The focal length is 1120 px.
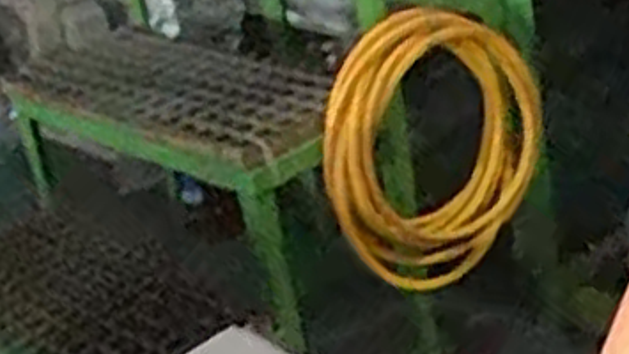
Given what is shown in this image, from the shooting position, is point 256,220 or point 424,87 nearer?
point 256,220

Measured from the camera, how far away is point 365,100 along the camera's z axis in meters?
1.543

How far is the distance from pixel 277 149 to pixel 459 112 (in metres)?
0.358

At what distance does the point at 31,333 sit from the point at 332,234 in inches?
22.37

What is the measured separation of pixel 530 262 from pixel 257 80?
21.34 inches

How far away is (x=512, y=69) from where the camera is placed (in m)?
1.679

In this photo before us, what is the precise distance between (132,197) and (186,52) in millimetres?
384

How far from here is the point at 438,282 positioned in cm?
167.3

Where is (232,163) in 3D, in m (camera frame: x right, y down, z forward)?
(-0.110, -0.018, 1.542)

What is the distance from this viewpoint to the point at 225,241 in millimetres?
2335

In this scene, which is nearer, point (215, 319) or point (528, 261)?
point (528, 261)

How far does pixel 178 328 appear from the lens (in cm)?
223.9

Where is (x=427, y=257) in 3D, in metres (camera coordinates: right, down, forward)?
(0.172, 0.122, 1.693)

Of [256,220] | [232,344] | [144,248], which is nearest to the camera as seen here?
[232,344]

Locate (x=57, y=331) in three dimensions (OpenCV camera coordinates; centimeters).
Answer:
(-43.1, 26.1, 195.0)

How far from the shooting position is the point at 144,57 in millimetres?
1913

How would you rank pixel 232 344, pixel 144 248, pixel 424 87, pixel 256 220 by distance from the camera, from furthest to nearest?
1. pixel 144 248
2. pixel 424 87
3. pixel 256 220
4. pixel 232 344

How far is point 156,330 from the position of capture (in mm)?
2200

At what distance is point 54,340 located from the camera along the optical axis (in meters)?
1.955

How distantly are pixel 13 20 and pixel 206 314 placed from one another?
0.954 metres

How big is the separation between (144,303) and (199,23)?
30.50 inches

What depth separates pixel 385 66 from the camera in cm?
154.6

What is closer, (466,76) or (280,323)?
(280,323)
